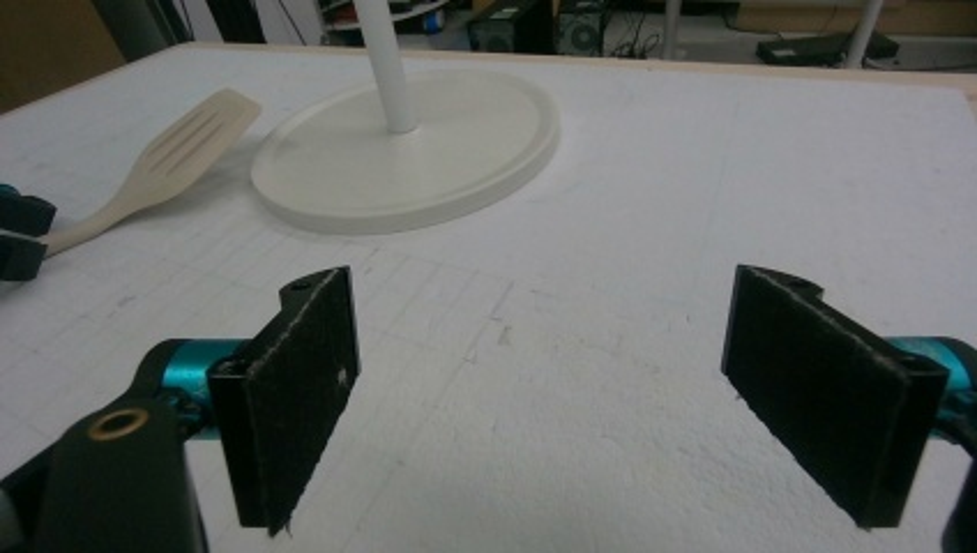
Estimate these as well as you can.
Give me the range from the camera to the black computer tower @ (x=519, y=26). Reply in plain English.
Seen from the camera, the black computer tower @ (x=519, y=26) lies at a depth of 163.2 cm.
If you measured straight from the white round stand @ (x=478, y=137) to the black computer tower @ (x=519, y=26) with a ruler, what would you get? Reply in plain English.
distance from the white round stand @ (x=478, y=137) to the black computer tower @ (x=519, y=26) is roughly 150.6 cm
